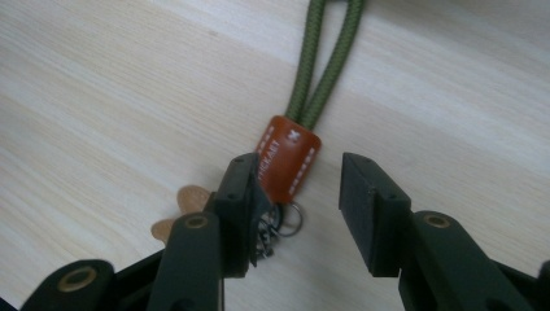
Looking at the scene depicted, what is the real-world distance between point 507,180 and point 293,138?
0.300 feet

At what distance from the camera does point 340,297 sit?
13.2 cm

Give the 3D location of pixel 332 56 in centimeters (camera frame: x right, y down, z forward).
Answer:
(2.6, -4.4, 12.5)

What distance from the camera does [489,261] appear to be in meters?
0.06

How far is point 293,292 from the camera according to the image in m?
0.14

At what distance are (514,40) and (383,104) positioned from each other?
0.06 metres

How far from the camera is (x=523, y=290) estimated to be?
6.0cm

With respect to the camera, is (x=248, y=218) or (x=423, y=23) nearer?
(x=248, y=218)

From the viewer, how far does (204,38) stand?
139 mm

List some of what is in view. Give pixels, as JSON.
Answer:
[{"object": "tan leather charm", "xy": [184, 206]}, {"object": "metal ring", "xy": [289, 219]}]

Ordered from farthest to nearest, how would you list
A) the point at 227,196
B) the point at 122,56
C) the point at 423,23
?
1. the point at 122,56
2. the point at 423,23
3. the point at 227,196

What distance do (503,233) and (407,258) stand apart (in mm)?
81

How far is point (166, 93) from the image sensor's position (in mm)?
144

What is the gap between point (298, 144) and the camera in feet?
0.40

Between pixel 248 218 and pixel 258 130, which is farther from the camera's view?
pixel 258 130

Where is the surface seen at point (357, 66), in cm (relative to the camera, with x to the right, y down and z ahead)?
(3.7, -4.0, 12.6)

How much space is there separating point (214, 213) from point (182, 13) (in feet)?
0.37

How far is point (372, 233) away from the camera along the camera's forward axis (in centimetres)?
7.4
